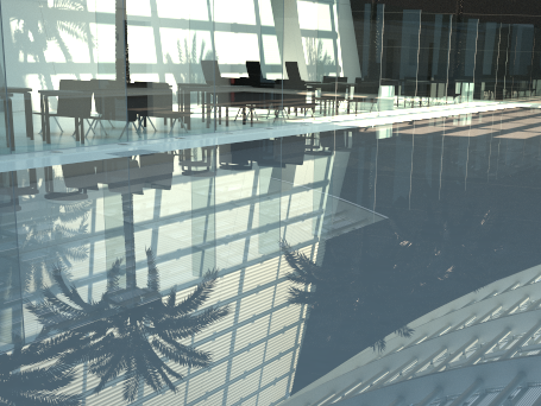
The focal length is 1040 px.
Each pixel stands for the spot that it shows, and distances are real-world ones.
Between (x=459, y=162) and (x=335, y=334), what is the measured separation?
10935 millimetres

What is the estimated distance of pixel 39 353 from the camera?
5494 millimetres

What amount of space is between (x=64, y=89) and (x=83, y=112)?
0.54 m

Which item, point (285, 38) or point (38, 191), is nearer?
point (38, 191)

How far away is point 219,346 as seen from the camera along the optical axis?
570 cm

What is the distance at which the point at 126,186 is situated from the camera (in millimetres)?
12360

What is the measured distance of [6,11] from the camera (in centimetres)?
1495

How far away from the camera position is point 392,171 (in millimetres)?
14872

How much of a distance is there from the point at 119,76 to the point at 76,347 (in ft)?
39.6

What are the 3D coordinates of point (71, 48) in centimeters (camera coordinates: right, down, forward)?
(-287, -217, 1622)

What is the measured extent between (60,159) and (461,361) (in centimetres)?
1031

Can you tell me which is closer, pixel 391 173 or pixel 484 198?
pixel 484 198

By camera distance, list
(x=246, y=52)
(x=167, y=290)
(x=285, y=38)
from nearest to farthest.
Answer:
(x=167, y=290)
(x=246, y=52)
(x=285, y=38)

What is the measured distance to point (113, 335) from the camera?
19.3 ft

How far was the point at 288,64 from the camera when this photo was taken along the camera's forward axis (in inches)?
894

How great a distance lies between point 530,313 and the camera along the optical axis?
21.7 ft

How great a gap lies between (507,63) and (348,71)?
1470 cm

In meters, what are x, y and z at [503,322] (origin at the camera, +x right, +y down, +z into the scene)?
(1.44, 0.72, 6.37)

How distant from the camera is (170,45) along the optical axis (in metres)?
18.6

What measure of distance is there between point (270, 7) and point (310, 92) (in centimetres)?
259

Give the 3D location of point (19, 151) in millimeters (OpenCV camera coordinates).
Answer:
(-3483, -663, 15249)

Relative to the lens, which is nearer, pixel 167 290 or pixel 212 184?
pixel 167 290

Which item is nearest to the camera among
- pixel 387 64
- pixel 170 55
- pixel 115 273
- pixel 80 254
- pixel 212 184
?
pixel 115 273
